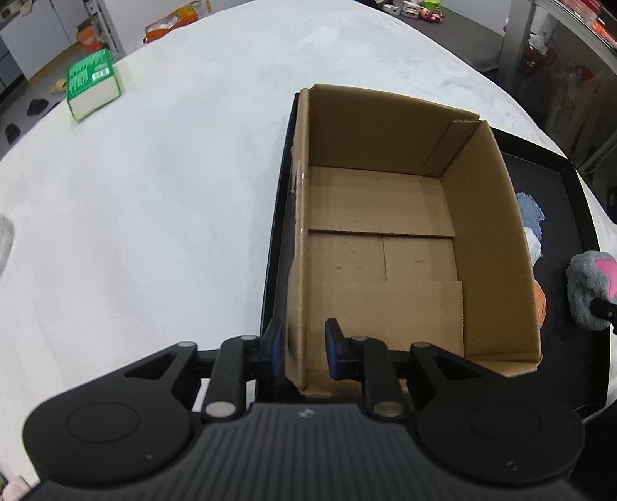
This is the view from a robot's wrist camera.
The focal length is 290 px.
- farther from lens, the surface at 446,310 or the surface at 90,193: The surface at 90,193.
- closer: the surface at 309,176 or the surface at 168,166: The surface at 309,176.
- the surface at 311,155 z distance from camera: 21.9 centimeters.
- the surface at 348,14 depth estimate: 38.9 centimeters.
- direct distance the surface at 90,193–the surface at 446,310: 37.9 centimeters.
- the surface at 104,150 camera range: 28.4 centimeters.
